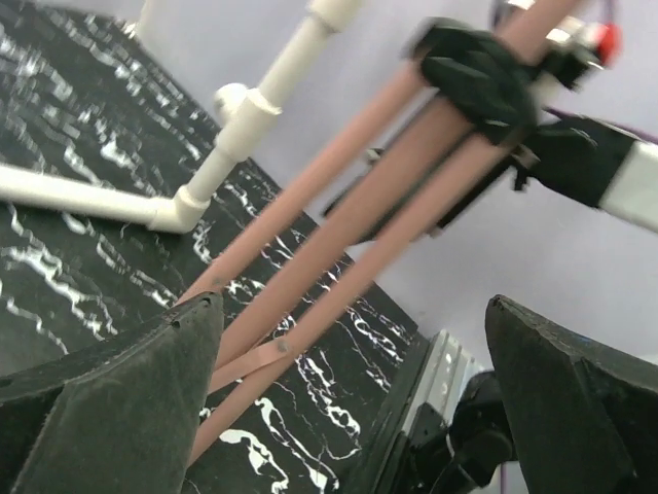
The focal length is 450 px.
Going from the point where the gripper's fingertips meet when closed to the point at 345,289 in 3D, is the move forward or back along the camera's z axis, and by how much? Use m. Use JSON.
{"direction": "forward", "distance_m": 0.067}

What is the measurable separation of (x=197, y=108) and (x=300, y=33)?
1.287 ft

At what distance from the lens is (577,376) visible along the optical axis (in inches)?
3.31

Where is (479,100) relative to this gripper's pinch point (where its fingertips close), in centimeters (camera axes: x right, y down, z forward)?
(4.9, -7.5, 1.7)

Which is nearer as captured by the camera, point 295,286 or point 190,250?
point 295,286

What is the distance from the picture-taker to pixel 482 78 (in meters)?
0.17

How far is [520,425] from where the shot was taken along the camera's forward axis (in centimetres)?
11.5

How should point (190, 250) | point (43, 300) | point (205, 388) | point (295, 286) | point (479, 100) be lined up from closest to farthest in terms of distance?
point (205, 388)
point (479, 100)
point (295, 286)
point (43, 300)
point (190, 250)

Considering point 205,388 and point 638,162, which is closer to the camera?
point 205,388

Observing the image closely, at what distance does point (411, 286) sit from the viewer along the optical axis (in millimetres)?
720

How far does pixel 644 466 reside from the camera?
0.209 feet

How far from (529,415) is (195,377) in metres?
0.09

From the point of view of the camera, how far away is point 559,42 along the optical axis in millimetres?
236

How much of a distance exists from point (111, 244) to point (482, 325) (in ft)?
1.76

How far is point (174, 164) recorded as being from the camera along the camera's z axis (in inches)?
22.65

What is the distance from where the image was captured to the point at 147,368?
0.10 meters

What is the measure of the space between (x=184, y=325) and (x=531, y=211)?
0.60 meters

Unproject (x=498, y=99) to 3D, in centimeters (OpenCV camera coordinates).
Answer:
(6.5, -5.7, 16.6)

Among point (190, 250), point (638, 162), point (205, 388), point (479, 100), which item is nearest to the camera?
point (205, 388)

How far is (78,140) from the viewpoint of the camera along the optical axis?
49.3 cm

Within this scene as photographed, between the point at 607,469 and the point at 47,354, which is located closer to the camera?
the point at 607,469

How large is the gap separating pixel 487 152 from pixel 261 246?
0.12m

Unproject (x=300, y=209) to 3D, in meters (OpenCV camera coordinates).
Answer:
(-0.013, -0.018, 0.220)

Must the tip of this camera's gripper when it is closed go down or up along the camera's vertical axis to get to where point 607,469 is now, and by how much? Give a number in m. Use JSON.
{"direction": "down", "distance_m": 0.020}

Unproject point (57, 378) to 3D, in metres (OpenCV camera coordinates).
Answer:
(-0.048, 0.023, 0.082)

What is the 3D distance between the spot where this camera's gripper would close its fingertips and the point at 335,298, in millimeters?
71

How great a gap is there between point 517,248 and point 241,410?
0.51 metres
